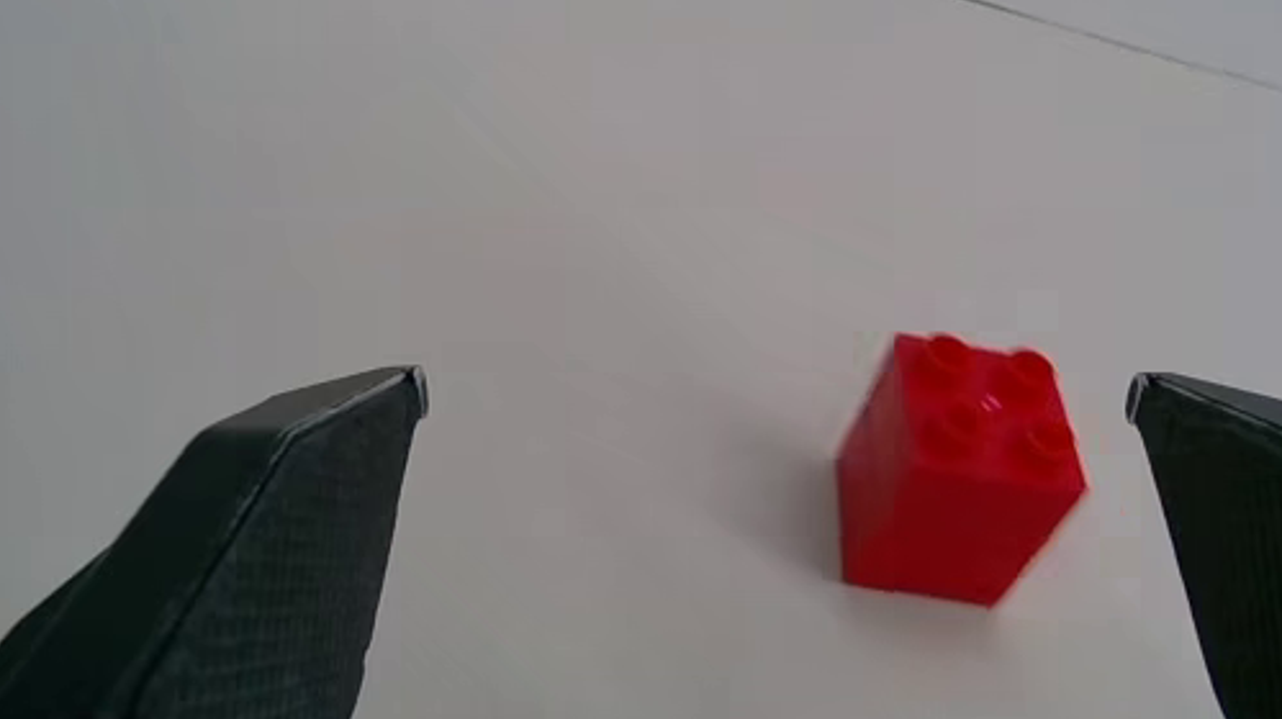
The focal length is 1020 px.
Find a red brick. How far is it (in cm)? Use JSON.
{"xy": [959, 468], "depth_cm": 16.7}
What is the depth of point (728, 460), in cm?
20.1
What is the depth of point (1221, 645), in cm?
8.4
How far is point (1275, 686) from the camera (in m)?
0.076
